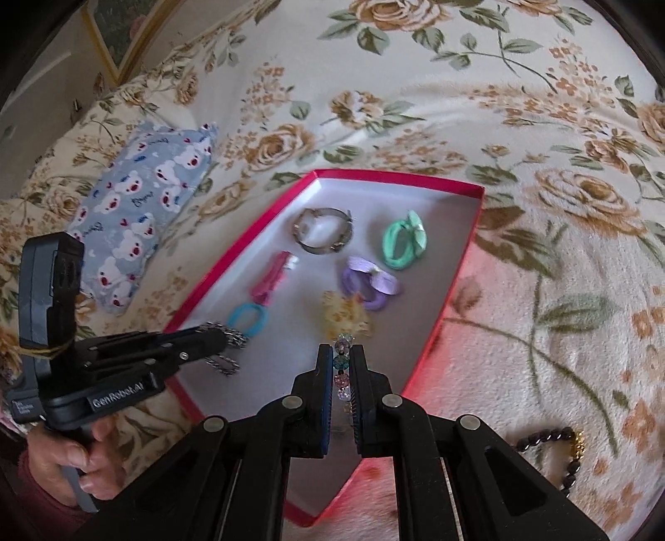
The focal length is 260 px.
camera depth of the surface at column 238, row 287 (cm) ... 24.3
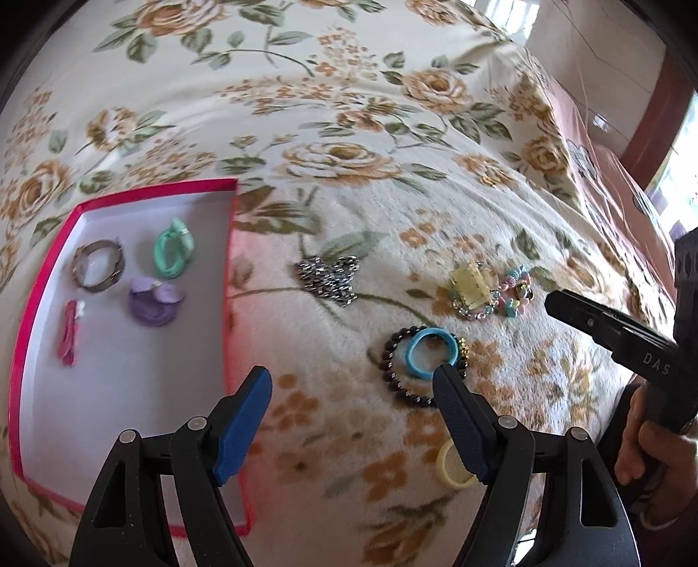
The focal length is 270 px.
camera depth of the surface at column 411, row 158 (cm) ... 38.2
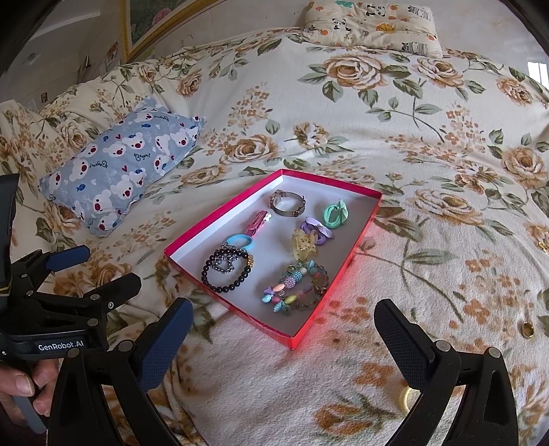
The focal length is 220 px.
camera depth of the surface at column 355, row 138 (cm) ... 51.7
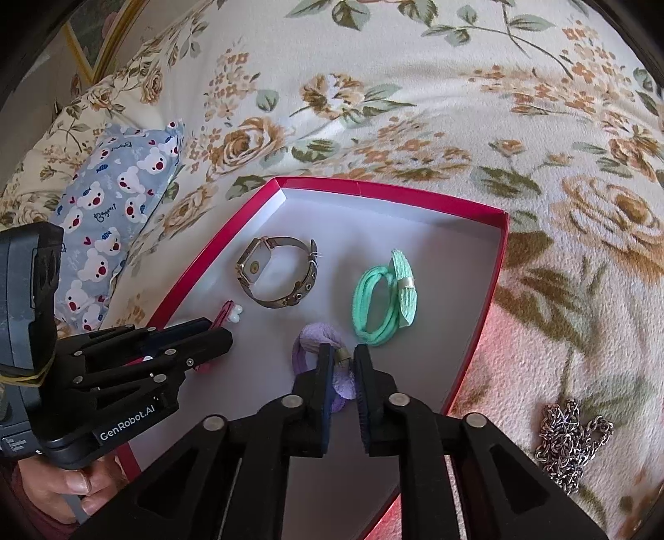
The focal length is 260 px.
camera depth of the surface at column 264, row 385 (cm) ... 14.0
